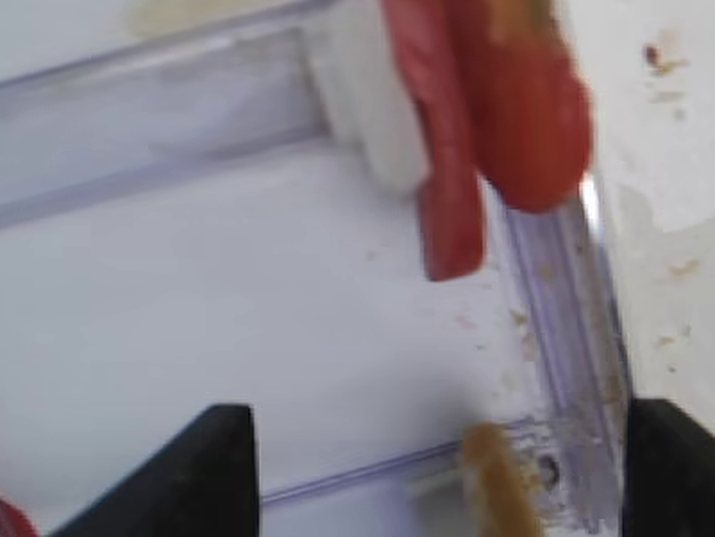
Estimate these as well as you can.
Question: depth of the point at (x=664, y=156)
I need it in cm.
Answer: Its depth is about 22.8 cm.

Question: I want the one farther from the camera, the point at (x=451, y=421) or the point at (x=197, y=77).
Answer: The farther one is the point at (x=451, y=421).

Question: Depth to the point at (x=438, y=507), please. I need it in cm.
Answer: Its depth is about 25.0 cm.

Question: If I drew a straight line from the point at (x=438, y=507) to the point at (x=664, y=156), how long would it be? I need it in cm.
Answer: Looks like 11.6 cm.

